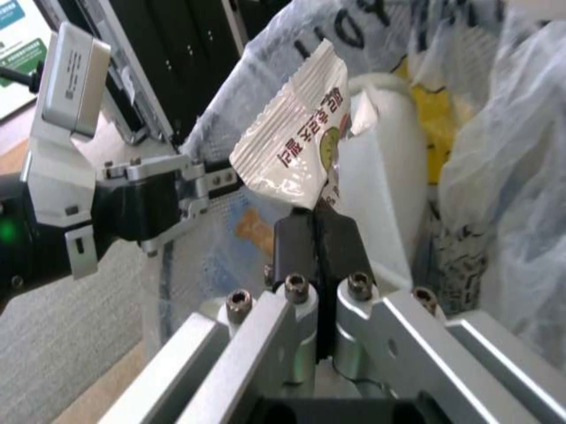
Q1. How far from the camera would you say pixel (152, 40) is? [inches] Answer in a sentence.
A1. That's 42.9 inches.

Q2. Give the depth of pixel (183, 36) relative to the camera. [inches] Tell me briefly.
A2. Depth: 44.8 inches.

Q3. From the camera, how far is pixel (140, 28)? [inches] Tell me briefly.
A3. 41.7 inches from the camera.

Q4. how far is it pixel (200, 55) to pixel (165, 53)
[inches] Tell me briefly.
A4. Roughly 5.5 inches.

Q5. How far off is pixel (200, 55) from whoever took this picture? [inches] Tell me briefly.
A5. About 46.8 inches.

